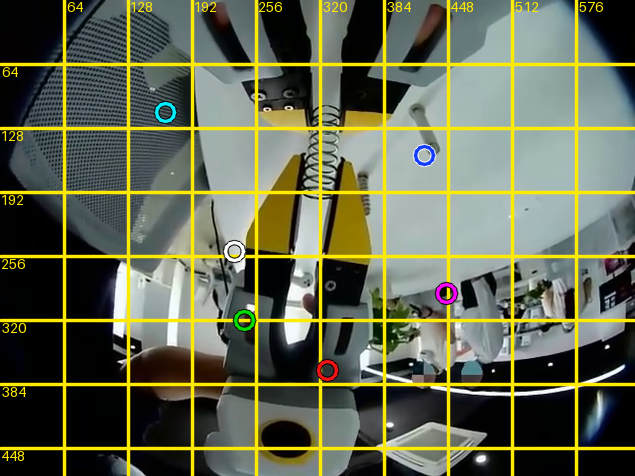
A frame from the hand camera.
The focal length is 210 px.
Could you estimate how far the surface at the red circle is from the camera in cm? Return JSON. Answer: {"estimate_cm": 10.0}
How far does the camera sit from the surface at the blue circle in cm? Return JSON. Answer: {"estimate_cm": 21.9}
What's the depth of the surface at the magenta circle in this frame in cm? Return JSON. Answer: {"estimate_cm": 122.3}
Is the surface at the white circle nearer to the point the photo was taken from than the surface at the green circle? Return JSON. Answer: {"estimate": false}
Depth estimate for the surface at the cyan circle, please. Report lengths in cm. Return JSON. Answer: {"estimate_cm": 15.2}
